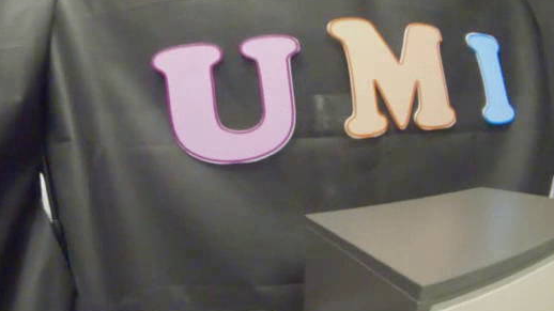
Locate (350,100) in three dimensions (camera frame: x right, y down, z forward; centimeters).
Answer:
(16.4, -13.5, 74.9)

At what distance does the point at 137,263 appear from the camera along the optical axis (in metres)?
0.688

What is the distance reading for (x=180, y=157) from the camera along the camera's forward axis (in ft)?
2.352

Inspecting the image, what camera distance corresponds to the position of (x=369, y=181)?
2.576 ft

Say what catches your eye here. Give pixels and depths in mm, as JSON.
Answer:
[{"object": "grey-topped cabinet", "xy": [452, 269], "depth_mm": 249}]

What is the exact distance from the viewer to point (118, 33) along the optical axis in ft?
2.250

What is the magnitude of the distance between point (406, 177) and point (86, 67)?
0.778m

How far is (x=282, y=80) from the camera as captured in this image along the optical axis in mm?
724

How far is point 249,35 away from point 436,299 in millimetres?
657

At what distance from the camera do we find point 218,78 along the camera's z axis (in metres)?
0.715

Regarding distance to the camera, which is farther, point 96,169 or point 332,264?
point 96,169

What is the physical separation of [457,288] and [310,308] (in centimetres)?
29.2

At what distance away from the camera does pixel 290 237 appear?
756mm

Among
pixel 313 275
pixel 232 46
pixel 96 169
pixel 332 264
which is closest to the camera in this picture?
pixel 332 264

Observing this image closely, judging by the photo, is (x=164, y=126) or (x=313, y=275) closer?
(x=313, y=275)

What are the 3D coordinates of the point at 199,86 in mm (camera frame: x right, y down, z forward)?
(-156, -169, 710)

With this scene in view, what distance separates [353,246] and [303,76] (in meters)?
0.481

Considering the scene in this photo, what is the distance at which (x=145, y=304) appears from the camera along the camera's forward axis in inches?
27.27
